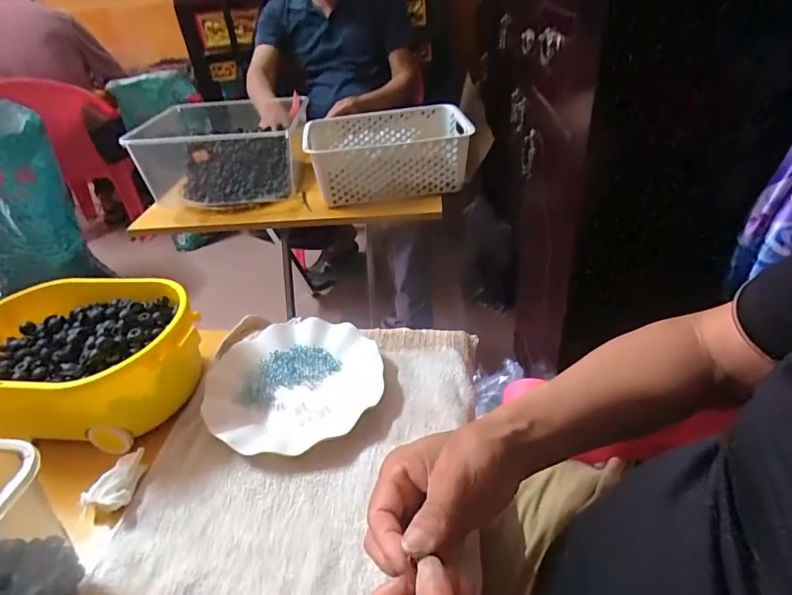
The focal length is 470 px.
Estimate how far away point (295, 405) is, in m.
0.500
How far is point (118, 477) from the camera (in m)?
0.415
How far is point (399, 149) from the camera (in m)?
0.896
